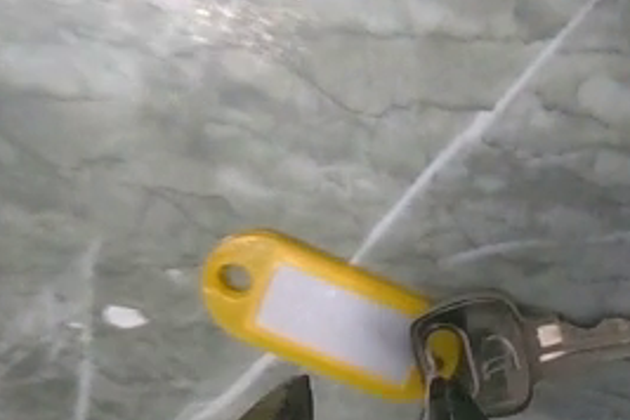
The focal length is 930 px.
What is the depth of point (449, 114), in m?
0.150
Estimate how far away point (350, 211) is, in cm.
16.0
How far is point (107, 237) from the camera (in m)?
0.170
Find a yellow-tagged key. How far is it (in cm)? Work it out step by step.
Position in the image: (279, 296)
Edge pixels: (205, 262), (411, 351)
Size in pixels = √((411 - 205)² + (351 - 262)²) = 224 px
Real size ≈ 4.1 cm
Depth = focal length × real size / size in pixels = 930 × 4.1 / 224 = 17.0 cm
